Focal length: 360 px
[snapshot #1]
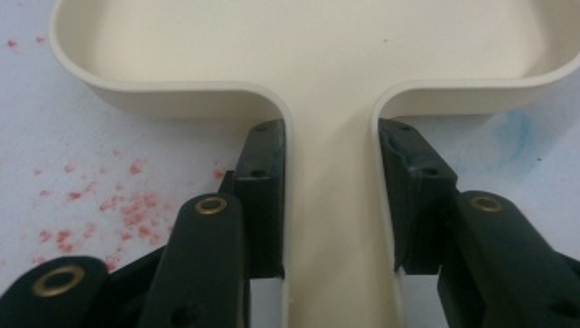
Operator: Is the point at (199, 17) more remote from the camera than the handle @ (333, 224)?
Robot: Yes.
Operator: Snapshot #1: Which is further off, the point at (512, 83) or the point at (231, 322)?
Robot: The point at (512, 83).
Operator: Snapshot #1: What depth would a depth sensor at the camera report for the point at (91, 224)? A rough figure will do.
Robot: ~14 cm.
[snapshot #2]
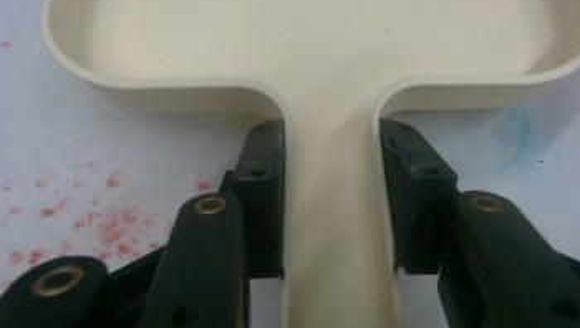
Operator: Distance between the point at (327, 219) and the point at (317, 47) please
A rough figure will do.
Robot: ~6 cm.
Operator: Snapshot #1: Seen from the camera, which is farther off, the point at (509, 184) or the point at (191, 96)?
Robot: The point at (509, 184).
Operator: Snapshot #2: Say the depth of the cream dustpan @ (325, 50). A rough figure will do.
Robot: ~13 cm.
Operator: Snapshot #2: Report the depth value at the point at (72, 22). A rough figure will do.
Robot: ~12 cm.
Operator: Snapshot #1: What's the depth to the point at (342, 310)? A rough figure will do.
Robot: ~9 cm.
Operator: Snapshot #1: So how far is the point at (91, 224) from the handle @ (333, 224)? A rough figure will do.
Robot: ~9 cm.
